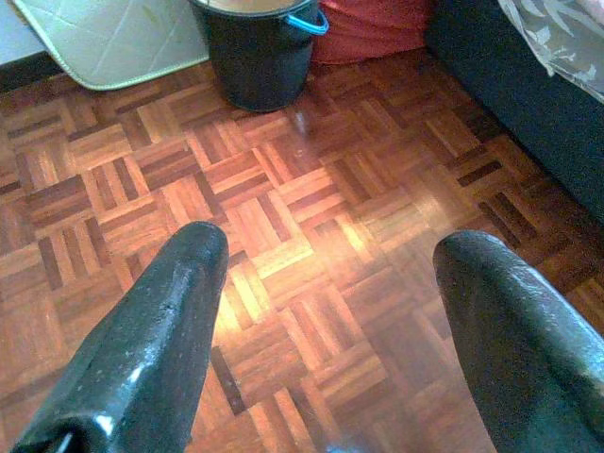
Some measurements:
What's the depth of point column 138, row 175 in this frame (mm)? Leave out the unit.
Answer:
893
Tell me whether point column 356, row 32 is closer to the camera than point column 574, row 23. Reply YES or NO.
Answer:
NO
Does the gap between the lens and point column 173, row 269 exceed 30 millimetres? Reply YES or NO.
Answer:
YES
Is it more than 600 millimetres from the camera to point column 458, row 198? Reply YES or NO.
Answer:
YES
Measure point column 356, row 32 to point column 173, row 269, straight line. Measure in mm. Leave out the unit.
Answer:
1024
